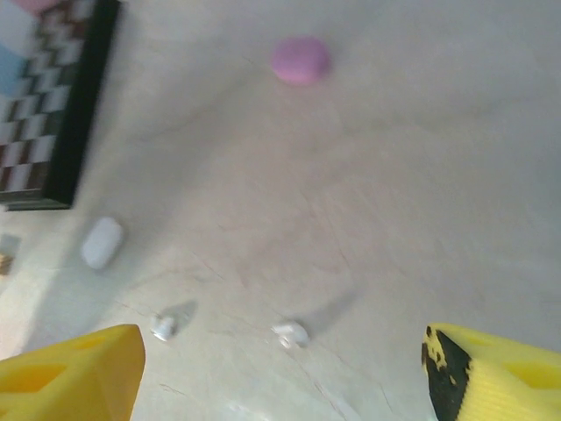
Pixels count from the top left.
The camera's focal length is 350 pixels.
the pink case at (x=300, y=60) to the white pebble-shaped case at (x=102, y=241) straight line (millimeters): 300
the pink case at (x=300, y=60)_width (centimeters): 6.0
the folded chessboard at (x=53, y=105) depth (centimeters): 49.9
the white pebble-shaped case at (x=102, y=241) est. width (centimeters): 6.1
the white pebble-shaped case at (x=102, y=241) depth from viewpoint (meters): 0.404
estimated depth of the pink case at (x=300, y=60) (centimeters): 32.7
